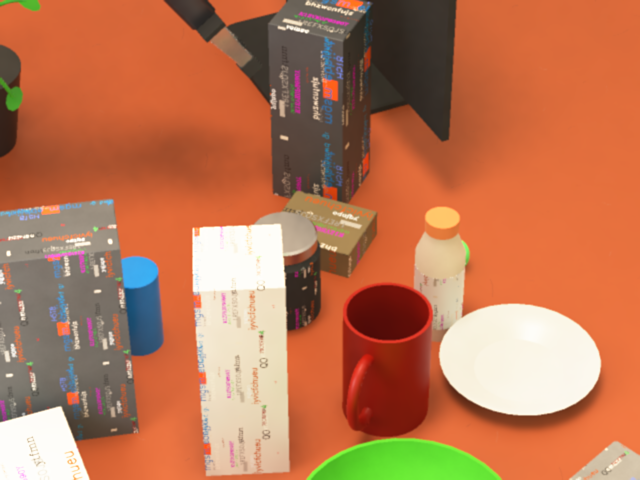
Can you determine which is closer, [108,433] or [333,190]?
[108,433]

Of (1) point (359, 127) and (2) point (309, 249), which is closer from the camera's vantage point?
(2) point (309, 249)

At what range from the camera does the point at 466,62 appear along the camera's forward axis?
1894mm

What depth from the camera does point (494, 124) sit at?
1.804 m

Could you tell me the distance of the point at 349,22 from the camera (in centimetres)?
158.3

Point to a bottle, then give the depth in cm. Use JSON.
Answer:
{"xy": [441, 268], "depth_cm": 148.9}

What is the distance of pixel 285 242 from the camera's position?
150.7cm

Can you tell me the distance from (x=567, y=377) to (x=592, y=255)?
0.180 meters

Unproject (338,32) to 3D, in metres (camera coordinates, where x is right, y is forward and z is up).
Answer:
(0.017, 1.570, 0.192)

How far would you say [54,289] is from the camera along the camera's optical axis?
52.76 inches

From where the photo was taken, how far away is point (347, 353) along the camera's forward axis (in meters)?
1.419

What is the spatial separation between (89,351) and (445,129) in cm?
44.2

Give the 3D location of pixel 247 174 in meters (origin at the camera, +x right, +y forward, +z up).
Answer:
(-0.074, 1.738, 0.067)

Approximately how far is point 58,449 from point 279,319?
0.716 feet

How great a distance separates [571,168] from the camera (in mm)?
1744

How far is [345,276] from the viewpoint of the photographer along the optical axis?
1.612 m

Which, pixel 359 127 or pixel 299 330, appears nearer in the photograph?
pixel 299 330

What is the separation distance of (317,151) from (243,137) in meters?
0.157

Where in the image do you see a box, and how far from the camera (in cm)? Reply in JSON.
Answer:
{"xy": [320, 97], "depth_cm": 161.0}
